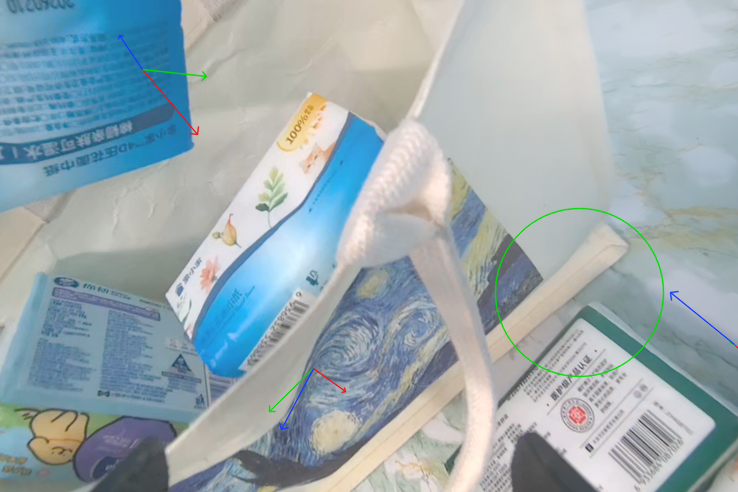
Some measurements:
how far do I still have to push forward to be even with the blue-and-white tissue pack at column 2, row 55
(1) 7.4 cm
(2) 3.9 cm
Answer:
1
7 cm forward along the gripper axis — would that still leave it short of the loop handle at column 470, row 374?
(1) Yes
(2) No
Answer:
2
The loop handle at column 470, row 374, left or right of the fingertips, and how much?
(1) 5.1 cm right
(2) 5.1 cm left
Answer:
1
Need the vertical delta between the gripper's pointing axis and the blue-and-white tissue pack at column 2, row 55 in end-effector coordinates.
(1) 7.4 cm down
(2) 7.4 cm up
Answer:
2
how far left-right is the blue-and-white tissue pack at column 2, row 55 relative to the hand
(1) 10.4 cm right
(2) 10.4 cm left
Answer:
2
